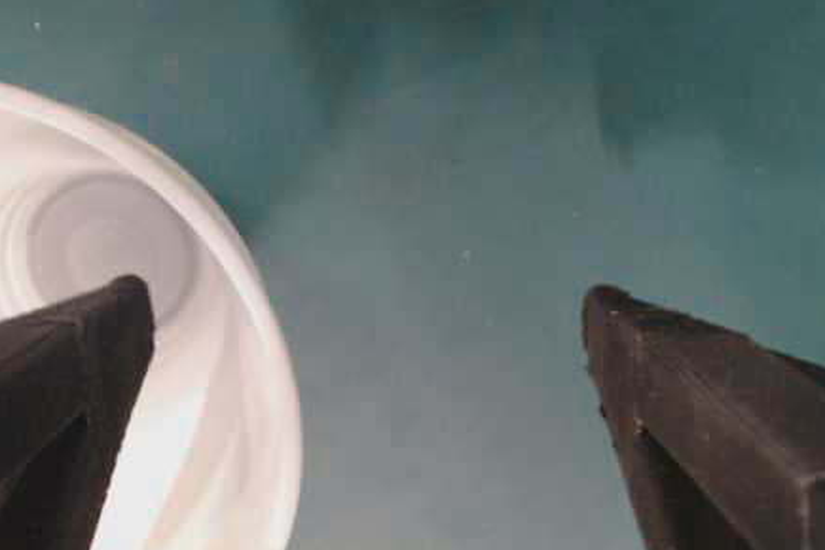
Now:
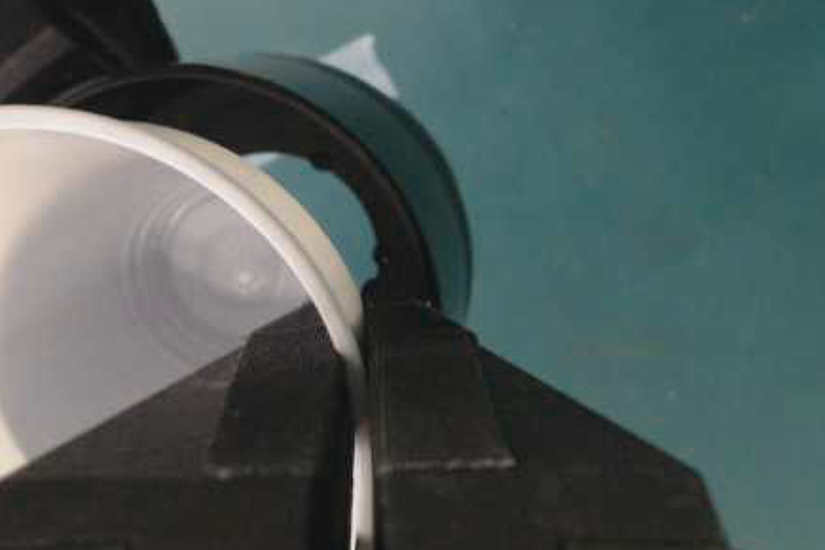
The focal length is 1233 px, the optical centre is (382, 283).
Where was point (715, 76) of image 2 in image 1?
out of view
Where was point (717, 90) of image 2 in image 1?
out of view
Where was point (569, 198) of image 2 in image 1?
out of view
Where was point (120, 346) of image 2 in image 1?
out of view
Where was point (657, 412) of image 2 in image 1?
[481, 270]
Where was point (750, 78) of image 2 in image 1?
out of view
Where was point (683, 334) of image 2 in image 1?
[531, 155]
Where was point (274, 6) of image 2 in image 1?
out of view
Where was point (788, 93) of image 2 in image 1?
out of view
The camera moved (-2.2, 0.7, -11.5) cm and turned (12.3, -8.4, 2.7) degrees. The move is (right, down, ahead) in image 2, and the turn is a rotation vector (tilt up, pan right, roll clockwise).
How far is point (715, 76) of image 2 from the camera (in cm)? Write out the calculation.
In image 1: out of view, so can't triangulate
Depth ≈ 30.5 cm
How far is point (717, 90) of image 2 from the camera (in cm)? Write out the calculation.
In image 1: out of view, so can't triangulate
Depth ≈ 30.5 cm
